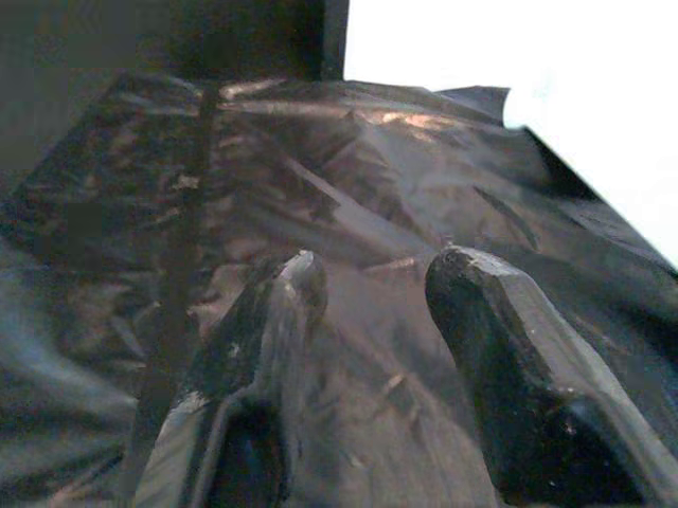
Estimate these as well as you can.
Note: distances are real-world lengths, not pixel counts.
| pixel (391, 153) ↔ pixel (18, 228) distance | 277 millimetres. |
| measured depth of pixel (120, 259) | 244 millimetres. |
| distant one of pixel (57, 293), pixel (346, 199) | Pixel (346, 199). |
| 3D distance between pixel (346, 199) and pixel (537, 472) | 263 millimetres. |
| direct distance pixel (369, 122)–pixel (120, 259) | 271 millimetres. |
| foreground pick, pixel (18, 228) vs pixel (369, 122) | Pixel (18, 228). |
